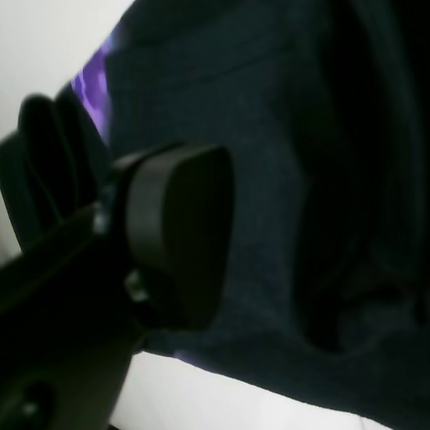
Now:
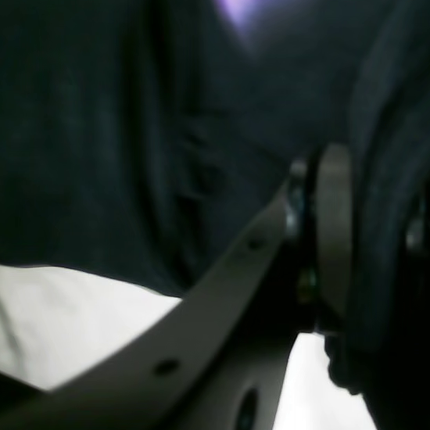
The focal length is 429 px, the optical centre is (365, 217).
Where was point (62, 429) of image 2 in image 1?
on the gripper
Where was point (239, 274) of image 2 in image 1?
on the gripper
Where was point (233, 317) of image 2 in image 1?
on the gripper
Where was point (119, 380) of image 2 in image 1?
on the gripper
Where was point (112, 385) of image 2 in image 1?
on the gripper
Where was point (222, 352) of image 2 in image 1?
on the gripper
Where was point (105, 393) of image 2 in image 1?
on the gripper
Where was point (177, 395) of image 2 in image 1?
on the gripper
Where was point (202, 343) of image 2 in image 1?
on the gripper
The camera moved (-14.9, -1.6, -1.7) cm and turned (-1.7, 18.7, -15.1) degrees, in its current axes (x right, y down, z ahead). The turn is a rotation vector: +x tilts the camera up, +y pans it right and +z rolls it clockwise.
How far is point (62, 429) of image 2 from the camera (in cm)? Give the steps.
Match in image 1: it moves with the camera, so can't triangulate
Estimated depth ~ 4.7 cm
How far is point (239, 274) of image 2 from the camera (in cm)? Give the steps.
Match in image 1: it moves with the camera, so can't triangulate
Estimated depth ~ 7.7 cm
